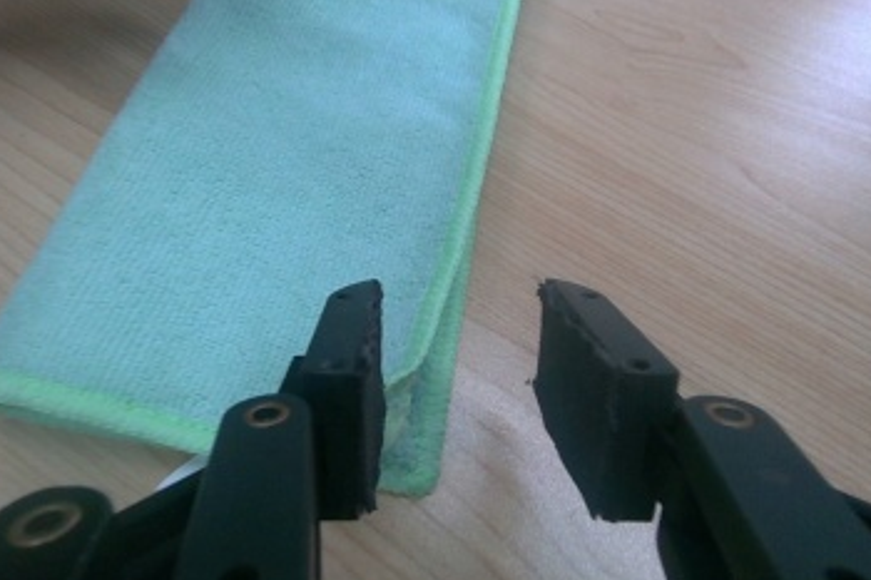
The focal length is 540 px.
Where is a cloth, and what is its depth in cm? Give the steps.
Pixel: (265, 197)
Opposite edges: (81, 179), (471, 247)
Size in pixels = sqrt((471 - 81)**2 + (247 - 179)**2) = 396 px
Actual size ~ 12.8 cm
Depth = focal length * actual size / size in pixels = 540 * 12.8 / 396 = 17.5 cm
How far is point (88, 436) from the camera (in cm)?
14.1
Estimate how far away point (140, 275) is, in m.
0.161
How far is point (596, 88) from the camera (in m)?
0.198
